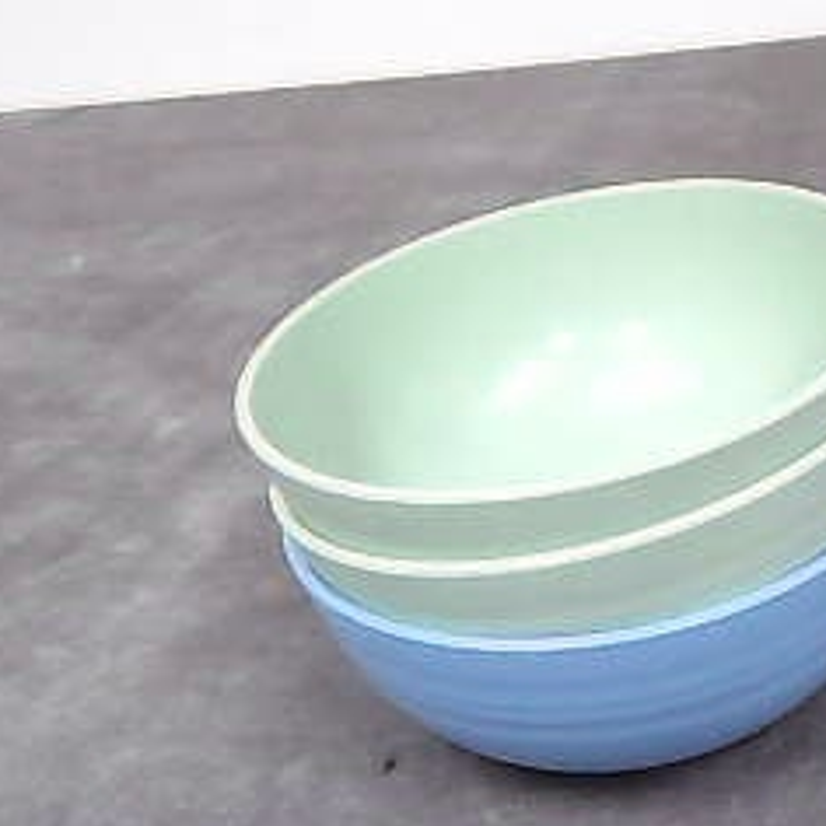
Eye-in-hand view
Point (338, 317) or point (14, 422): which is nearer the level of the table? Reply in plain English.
Of point (338, 317) and point (14, 422), point (14, 422) is lower.
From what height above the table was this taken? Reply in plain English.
The lens's height over the table is 0.216 m.
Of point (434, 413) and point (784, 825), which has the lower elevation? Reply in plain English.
Of point (434, 413) and point (784, 825), point (784, 825) is lower.
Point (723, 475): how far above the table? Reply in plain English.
Relative to the table, the height of point (723, 475) is 0.080 m.
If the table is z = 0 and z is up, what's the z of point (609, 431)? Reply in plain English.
Relative to the table, the height of point (609, 431) is 0.029 m.
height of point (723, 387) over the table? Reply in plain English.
Measured up from the table, point (723, 387) is at 0.041 m.
